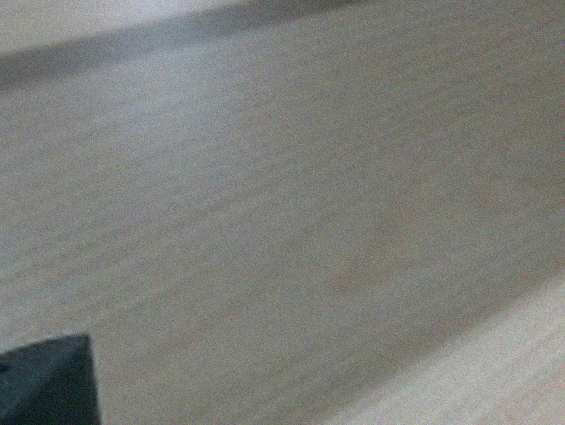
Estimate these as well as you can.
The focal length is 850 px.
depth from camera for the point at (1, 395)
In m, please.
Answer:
0.080 metres
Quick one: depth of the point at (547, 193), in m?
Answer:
0.299 metres
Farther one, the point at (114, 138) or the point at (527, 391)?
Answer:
the point at (114, 138)
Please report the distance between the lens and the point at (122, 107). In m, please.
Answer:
0.361 metres
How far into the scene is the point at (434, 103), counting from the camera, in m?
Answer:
0.364 metres
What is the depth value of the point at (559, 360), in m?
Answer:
0.223 metres
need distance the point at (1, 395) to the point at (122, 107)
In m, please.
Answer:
0.289 metres
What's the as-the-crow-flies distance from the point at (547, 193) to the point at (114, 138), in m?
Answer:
0.164 metres
